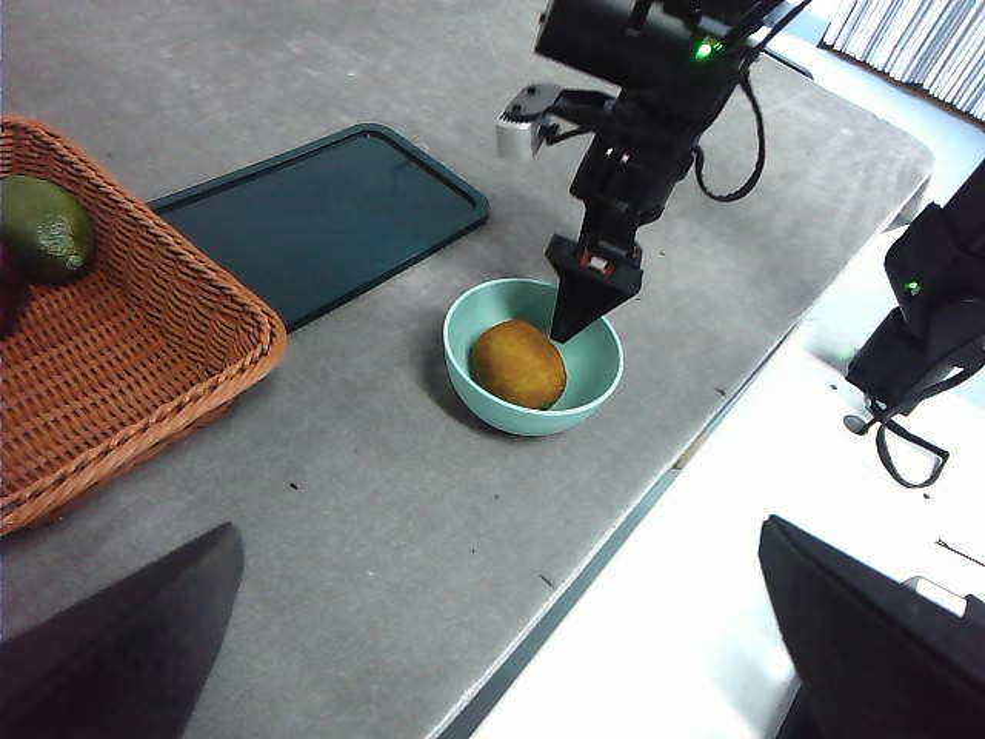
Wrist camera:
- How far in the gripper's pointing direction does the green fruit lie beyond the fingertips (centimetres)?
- 32.5 cm
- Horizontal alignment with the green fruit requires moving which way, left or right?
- left
